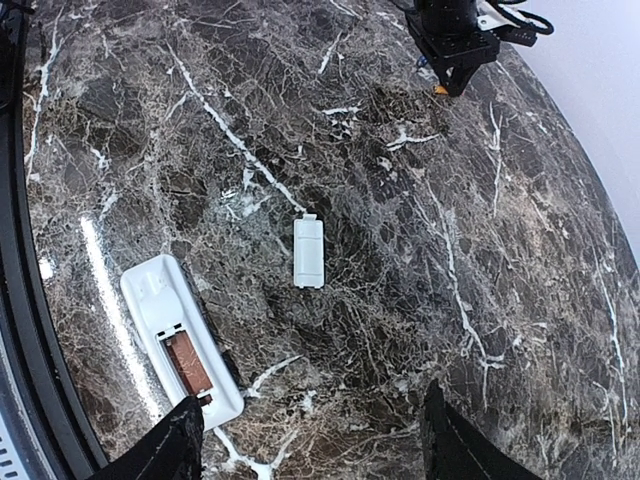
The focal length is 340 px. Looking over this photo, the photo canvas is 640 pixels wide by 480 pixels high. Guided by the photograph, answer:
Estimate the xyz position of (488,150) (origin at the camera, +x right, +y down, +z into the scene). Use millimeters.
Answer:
(207, -105, 353)

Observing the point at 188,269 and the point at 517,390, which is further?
the point at 517,390

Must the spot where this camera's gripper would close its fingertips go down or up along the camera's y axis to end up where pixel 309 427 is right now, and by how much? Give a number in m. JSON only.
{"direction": "down", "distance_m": 0.092}

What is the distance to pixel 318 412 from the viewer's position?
9.57 inches

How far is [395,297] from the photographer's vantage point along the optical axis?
0.924 ft

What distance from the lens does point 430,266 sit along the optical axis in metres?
0.296

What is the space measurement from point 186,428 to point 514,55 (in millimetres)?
626

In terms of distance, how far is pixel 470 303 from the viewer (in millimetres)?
294

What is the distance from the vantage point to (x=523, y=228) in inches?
13.09

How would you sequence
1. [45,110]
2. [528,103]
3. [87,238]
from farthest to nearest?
[528,103] > [45,110] > [87,238]

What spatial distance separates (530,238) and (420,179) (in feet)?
0.495

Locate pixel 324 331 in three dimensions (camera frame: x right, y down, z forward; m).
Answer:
(0.011, 0.071, 0.263)

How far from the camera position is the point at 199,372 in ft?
0.716

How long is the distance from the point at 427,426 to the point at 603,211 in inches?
20.05

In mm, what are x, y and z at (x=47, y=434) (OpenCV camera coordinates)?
(-215, 158, 191)

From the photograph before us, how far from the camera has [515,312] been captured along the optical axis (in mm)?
301

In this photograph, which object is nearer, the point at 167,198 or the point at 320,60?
the point at 167,198

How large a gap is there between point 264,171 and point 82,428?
0.877ft

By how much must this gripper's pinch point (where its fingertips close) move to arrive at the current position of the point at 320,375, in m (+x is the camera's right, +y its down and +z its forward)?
(0.007, 0.052, 0.158)

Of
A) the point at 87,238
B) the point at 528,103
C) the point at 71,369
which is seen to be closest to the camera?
the point at 71,369

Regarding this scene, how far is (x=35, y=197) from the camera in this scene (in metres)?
0.243

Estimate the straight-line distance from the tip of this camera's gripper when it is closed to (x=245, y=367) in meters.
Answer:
0.164

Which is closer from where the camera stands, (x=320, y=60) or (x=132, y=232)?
(x=132, y=232)

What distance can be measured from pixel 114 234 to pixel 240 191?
0.113 meters

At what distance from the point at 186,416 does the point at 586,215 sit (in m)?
0.511

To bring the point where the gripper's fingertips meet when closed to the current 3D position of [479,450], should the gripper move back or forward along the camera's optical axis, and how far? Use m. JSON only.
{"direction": "back", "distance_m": 0.034}

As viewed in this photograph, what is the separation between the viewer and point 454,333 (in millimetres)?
282
